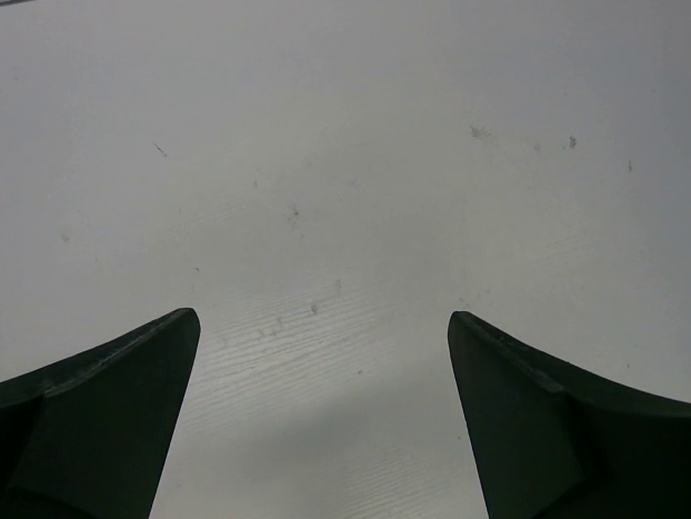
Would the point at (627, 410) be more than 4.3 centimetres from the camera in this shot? Yes.
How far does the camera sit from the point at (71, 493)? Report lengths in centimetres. 7.8 centimetres.
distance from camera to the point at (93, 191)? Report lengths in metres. 0.370 metres.
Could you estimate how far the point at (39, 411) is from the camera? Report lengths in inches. 2.7 inches.
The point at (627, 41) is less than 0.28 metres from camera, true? No.
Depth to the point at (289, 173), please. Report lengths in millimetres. 390 millimetres.
